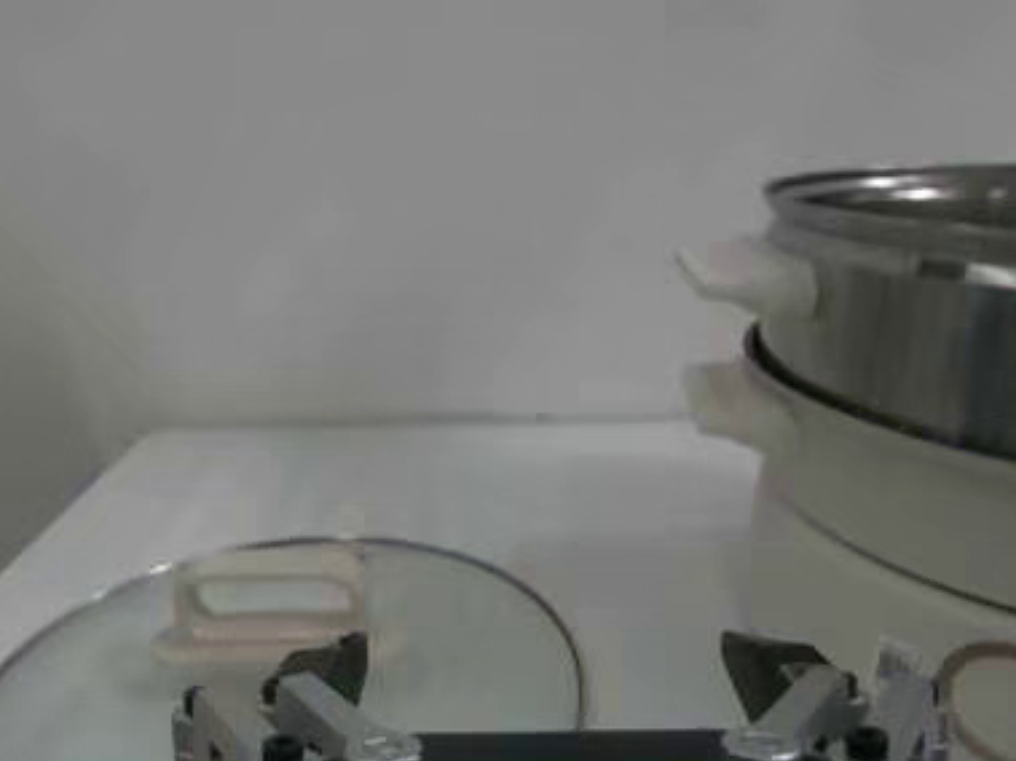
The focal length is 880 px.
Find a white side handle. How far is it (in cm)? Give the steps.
Location: (741, 271)
Endpoints: (684, 275), (813, 275)
Size in pixels = 813 - 684 = 129 px
Real size ≈ 5.0 cm
Depth = focal length · real size / size in pixels = 880 · 5.0 / 129 = 34.1 cm
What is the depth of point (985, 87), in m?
0.653
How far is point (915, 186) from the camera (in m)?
0.470
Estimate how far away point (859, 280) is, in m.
0.312
